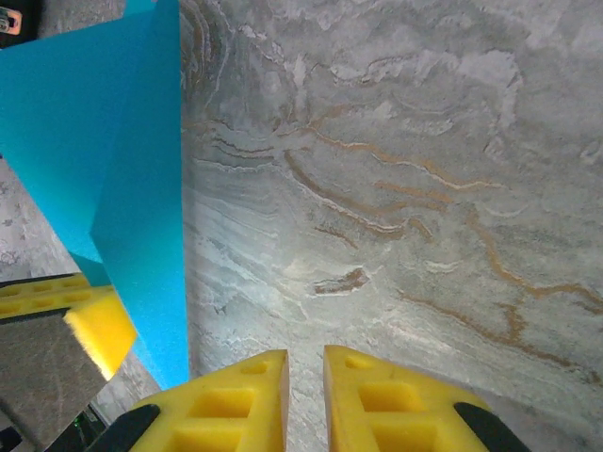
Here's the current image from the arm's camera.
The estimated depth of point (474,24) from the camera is 83 millimeters.
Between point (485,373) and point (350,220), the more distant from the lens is point (350,220).
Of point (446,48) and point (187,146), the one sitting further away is point (187,146).
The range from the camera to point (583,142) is 72 millimeters.
